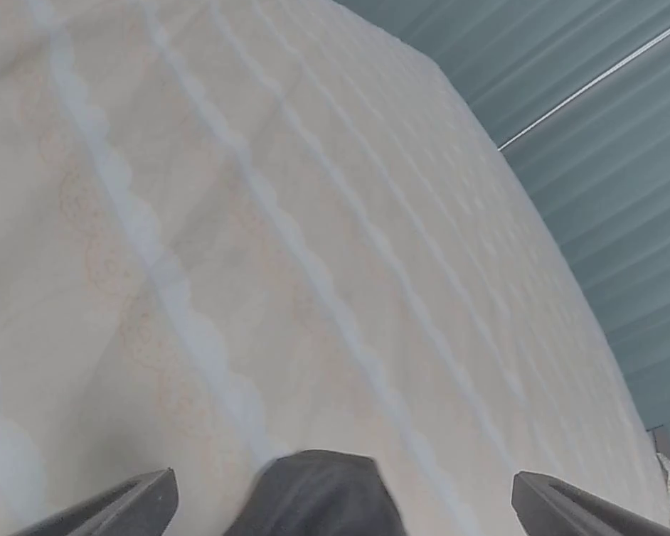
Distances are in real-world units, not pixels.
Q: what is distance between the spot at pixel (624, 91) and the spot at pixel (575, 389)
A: 113 centimeters.
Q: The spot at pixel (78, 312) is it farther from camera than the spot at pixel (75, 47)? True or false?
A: False.
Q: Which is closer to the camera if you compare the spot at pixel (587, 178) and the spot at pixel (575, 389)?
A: The spot at pixel (575, 389).
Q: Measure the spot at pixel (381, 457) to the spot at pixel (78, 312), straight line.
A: 15 centimeters.
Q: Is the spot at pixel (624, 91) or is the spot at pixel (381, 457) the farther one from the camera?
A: The spot at pixel (624, 91).
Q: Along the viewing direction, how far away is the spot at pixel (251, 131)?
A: 22 centimeters.
